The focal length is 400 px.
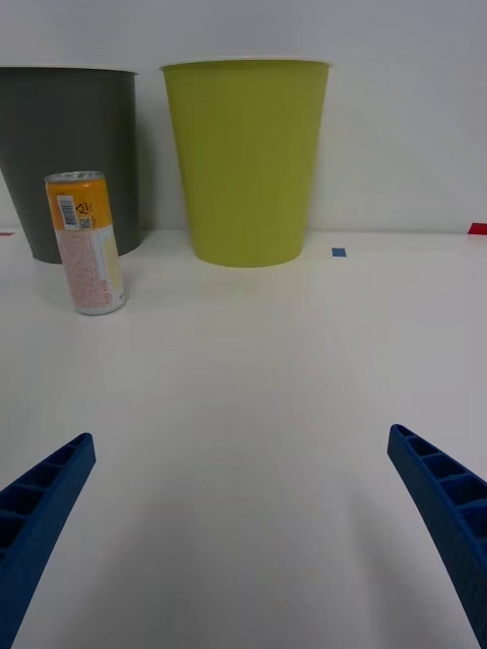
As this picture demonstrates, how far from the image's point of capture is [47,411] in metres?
0.284

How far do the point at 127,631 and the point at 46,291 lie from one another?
39.0cm

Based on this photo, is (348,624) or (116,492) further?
(116,492)

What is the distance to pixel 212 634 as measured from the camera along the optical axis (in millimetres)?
164

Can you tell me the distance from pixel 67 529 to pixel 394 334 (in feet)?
0.994

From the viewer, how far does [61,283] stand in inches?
19.03

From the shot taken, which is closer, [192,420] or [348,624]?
[348,624]

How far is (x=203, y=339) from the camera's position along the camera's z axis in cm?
36.8

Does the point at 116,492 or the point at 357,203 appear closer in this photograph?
the point at 116,492

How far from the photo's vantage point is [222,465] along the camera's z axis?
9.44 inches

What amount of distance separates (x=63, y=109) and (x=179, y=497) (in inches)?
17.30

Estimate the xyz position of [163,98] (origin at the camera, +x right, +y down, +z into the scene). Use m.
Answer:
(-0.115, -0.333, 0.579)

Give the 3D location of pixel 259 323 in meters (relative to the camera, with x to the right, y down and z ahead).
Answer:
(0.017, -0.001, 0.392)

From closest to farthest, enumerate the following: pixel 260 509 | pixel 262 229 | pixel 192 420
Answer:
pixel 260 509 → pixel 192 420 → pixel 262 229

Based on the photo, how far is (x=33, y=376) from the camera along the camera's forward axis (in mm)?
319

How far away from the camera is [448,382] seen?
0.307m

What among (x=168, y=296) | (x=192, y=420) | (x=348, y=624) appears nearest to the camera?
(x=348, y=624)

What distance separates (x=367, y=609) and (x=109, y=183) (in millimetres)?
513

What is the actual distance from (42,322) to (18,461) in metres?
0.189

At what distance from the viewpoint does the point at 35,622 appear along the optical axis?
169 millimetres

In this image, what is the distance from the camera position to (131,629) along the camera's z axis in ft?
0.544

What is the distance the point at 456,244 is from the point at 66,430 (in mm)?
586

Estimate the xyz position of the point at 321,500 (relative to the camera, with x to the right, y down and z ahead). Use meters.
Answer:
(0.044, 0.097, 0.218)
